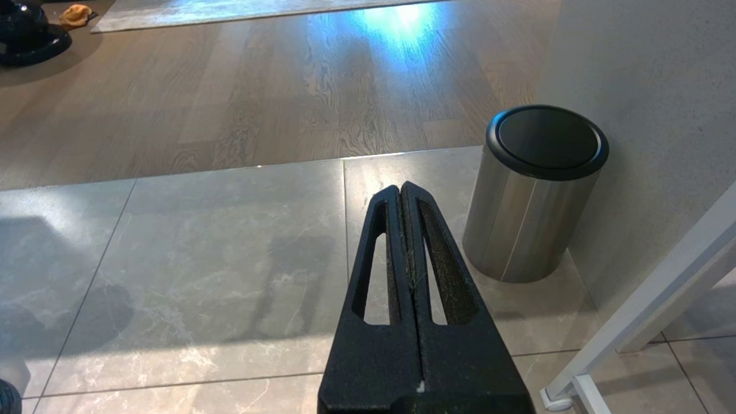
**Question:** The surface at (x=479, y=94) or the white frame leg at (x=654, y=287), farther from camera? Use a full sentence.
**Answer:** Given the surface at (x=479, y=94) and the white frame leg at (x=654, y=287), the farther one from the lens is the surface at (x=479, y=94).

